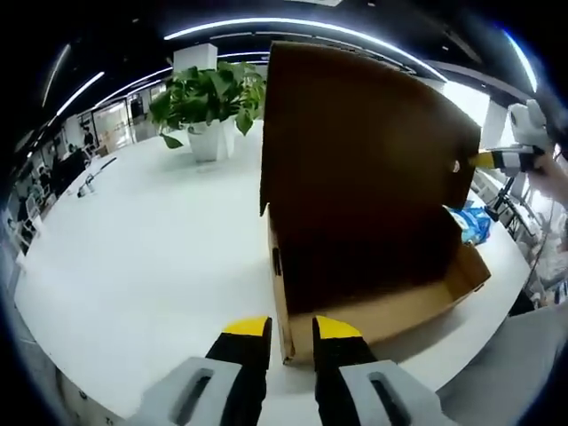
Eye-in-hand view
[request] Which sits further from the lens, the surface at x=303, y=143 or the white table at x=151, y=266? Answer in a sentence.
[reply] I think the white table at x=151, y=266.
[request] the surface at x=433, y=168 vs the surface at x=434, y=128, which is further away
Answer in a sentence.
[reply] That would be the surface at x=433, y=168.
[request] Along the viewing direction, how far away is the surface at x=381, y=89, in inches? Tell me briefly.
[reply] Roughly 5.3 inches.
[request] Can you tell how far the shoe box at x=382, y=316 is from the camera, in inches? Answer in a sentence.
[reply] It's 8.0 inches away.
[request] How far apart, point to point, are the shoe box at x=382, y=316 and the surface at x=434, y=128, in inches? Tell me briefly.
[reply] About 10.1 inches apart.
